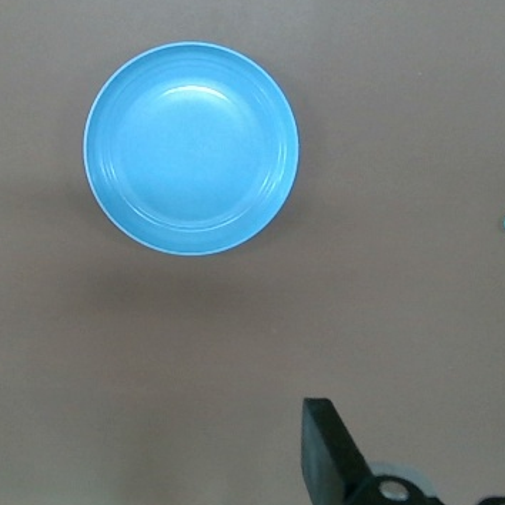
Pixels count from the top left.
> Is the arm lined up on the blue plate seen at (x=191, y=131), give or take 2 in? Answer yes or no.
No.
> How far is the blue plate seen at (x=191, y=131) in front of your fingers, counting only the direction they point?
About 36.7 cm.
